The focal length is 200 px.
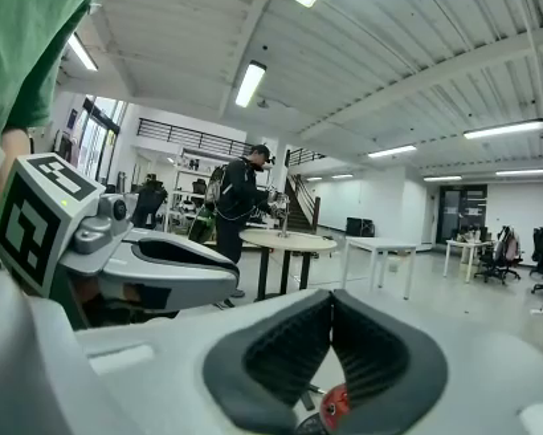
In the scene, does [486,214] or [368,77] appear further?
[486,214]

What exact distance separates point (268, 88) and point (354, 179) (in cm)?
387.7

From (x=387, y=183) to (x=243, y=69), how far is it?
457.8 cm

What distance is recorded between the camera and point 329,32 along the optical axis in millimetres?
1506

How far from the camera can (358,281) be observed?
9.754ft

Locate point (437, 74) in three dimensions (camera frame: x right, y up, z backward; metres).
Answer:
(1.703, 1.552, -1.316)

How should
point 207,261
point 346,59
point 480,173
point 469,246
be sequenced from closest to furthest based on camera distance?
point 207,261
point 346,59
point 469,246
point 480,173

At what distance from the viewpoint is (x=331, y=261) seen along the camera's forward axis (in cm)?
412.6

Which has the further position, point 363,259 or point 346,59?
point 363,259

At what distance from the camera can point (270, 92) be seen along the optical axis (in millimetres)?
3027

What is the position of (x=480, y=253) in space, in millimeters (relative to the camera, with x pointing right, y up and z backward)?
(4904, -1104, -3147)

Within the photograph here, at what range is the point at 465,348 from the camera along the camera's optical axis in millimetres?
1054

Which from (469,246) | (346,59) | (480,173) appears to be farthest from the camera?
(480,173)

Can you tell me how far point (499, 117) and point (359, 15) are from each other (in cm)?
277.6

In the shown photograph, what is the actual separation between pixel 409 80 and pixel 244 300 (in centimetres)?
326.6

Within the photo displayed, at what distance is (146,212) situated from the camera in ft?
9.628

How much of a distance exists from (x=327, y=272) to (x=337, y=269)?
313mm

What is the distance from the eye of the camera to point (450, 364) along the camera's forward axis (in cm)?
95.2

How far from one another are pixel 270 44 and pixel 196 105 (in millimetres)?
2649

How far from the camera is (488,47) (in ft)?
2.355

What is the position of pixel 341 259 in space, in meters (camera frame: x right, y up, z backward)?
(1.576, -1.011, -4.455)

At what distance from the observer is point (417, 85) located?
1.587m

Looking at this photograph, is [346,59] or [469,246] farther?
[469,246]
